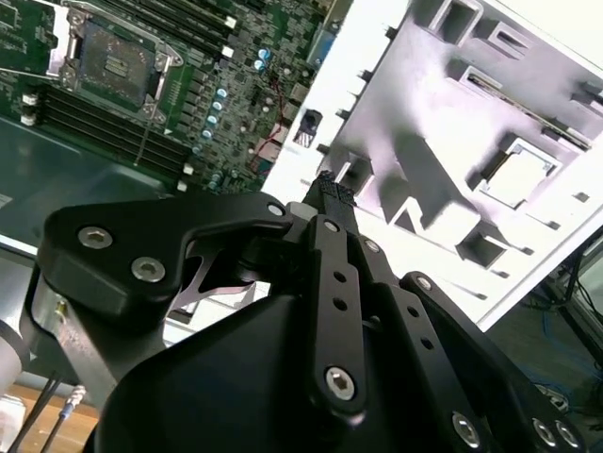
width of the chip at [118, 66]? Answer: about 5.9 centimetres
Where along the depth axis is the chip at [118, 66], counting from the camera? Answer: about 32.1 centimetres
